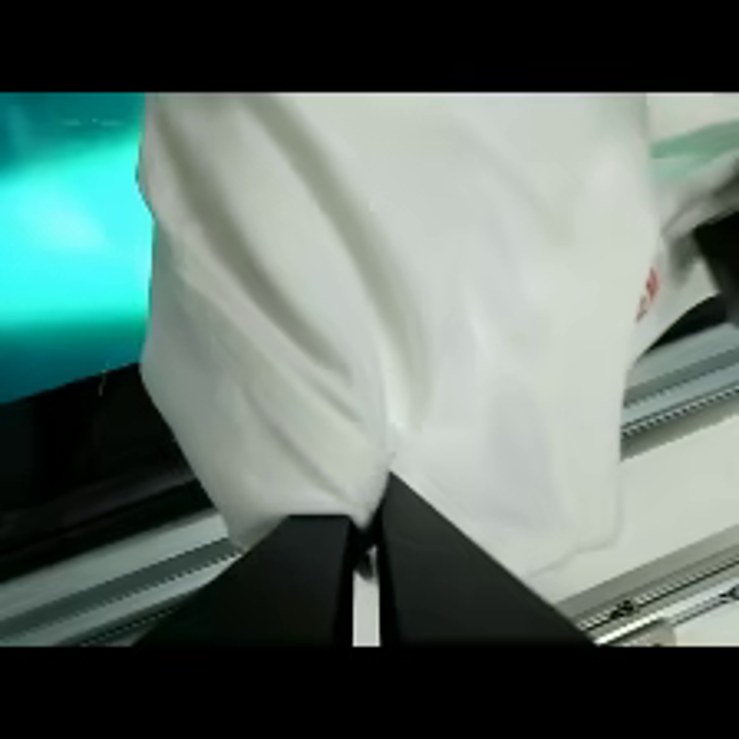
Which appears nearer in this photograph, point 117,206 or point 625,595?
point 117,206

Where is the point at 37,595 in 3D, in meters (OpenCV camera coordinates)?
(-0.121, 0.084, 0.311)

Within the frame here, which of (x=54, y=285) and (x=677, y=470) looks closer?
(x=54, y=285)

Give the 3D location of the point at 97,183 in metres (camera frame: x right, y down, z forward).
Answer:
(-0.088, -0.071, 0.281)

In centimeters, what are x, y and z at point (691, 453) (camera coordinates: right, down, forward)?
(16.5, 3.5, 37.8)

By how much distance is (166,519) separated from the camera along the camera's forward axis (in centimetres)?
31.9

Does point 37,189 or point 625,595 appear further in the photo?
point 625,595

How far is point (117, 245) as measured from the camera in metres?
0.288

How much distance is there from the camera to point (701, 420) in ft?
1.232

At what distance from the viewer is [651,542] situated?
0.384m

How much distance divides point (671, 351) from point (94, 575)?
0.887 feet

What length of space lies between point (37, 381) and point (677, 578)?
1.016 feet

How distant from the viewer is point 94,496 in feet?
1.014

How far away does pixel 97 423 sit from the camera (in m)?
0.303

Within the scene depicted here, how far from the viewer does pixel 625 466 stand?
0.370m

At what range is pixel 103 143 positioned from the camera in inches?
10.96

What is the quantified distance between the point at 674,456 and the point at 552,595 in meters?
0.088

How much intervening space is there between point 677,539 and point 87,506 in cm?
27.7

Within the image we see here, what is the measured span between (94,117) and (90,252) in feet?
0.154

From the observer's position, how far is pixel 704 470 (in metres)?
0.383

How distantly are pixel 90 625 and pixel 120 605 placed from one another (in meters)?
0.014
